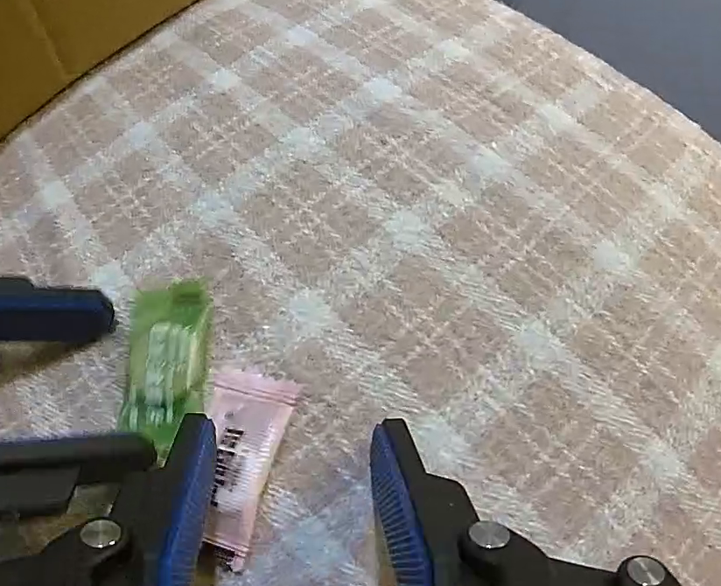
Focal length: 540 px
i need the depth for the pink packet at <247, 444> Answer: ~12.8 cm.
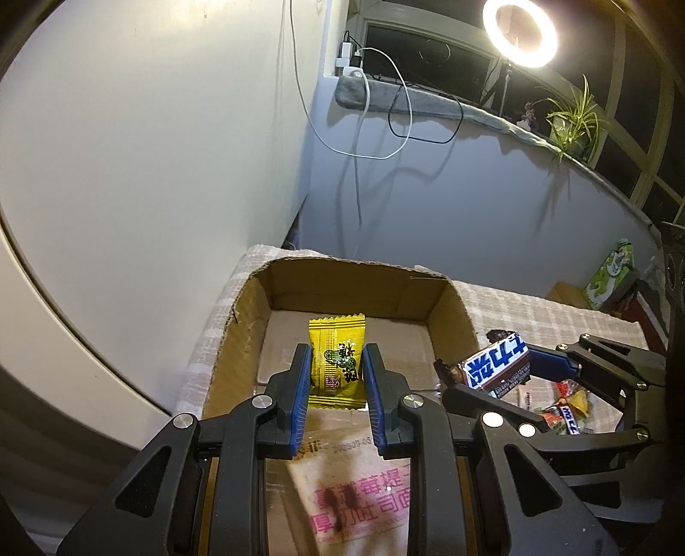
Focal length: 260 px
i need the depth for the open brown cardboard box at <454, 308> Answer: ~20.3 cm.
